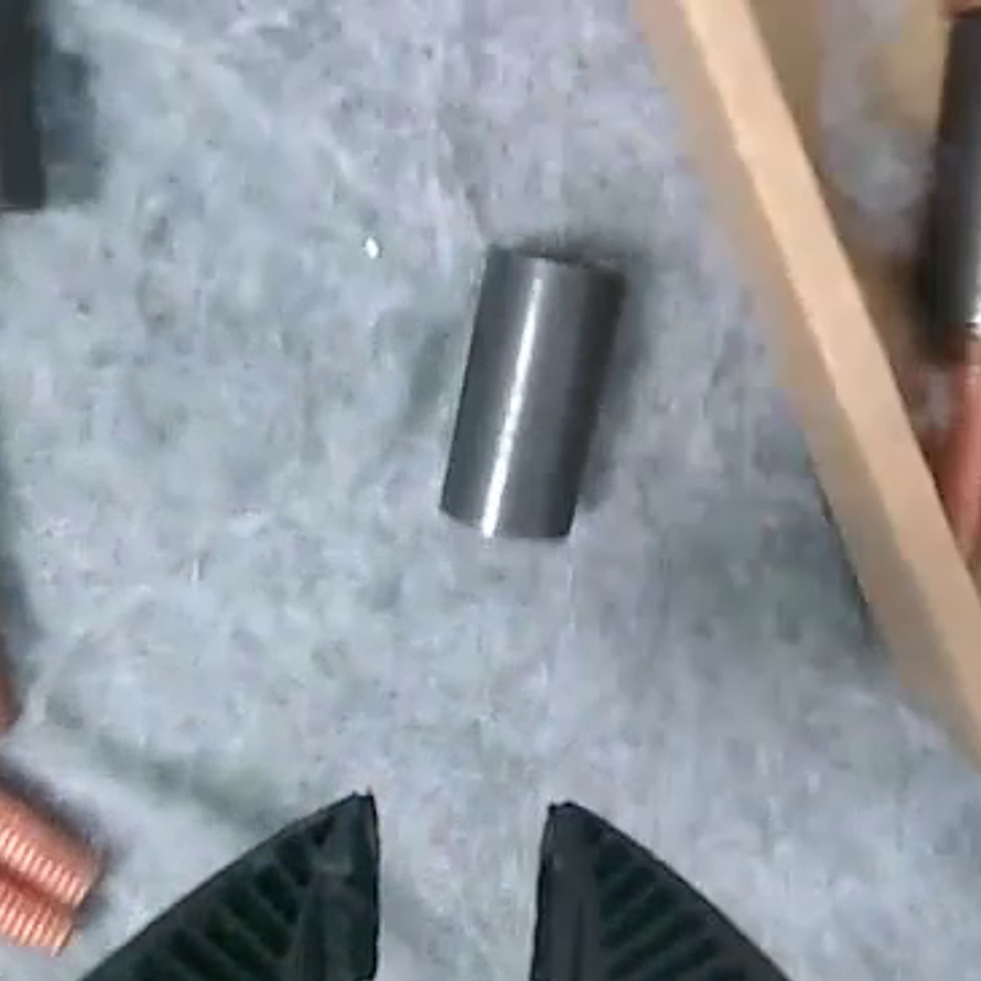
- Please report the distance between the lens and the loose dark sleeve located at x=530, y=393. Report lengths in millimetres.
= 154
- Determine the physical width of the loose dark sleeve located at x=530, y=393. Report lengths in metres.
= 0.018
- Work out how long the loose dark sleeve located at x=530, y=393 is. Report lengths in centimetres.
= 3.6
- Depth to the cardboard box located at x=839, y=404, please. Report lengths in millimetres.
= 130
